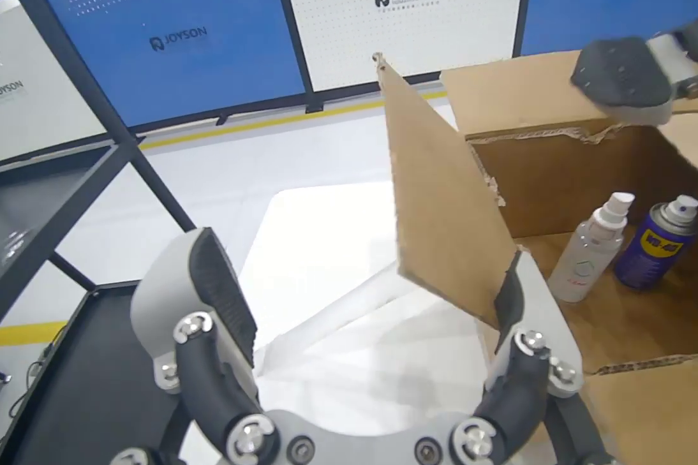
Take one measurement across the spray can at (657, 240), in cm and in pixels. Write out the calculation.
True size ≈ 4.3 cm
Endpoints: (639, 228), (679, 254)
Apparent size = √((679 - 639)² + (254 - 228)²) = 48 px
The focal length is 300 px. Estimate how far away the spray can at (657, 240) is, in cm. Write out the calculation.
Distance = focal length × true size / apparent size = 300 × 4.3 / 48 = 26.9 cm
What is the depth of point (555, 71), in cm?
33.1
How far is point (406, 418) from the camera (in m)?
0.28
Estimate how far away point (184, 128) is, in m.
2.50
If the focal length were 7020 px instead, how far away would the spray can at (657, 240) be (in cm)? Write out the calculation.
Distance = focal length × true size / apparent size = 7020 × 4.3 / 48 = 628.9 cm
